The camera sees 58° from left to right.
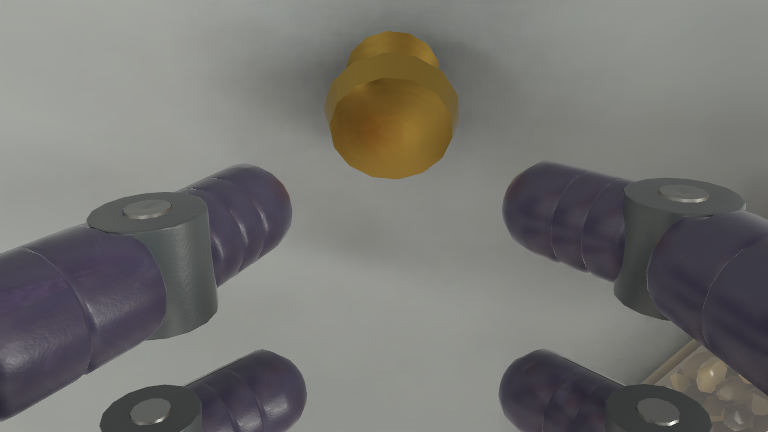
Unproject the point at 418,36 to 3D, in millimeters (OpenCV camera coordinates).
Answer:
(8, -44, 170)

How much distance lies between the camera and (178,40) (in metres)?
0.172

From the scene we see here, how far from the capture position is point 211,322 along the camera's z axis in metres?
0.244

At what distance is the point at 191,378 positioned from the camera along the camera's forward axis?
0.875ft

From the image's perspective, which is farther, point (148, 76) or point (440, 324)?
point (440, 324)

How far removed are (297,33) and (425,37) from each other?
0.031 meters

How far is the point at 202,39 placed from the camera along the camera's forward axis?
17.2cm

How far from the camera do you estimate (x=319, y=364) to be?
0.259m

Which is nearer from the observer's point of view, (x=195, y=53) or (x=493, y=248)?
(x=195, y=53)

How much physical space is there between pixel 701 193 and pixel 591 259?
0.070 ft

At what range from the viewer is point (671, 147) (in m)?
0.190

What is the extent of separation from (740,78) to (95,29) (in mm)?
160

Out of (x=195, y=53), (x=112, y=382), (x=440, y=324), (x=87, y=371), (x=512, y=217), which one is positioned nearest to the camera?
(x=87, y=371)

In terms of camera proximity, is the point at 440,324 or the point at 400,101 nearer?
the point at 400,101

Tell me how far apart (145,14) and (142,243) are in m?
0.081

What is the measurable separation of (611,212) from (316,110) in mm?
90

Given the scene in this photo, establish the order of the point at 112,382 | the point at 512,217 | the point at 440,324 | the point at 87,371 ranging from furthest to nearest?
1. the point at 112,382
2. the point at 440,324
3. the point at 512,217
4. the point at 87,371

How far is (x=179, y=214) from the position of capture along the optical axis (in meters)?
0.115

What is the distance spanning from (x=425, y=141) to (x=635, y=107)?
0.204 ft

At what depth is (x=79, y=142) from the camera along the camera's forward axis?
0.193 meters

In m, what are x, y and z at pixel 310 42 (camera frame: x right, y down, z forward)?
(-0.018, -0.043, 0.172)

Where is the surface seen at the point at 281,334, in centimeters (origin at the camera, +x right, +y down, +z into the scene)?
(-3.6, 4.2, 24.8)

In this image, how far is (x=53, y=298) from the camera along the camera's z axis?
0.311 ft
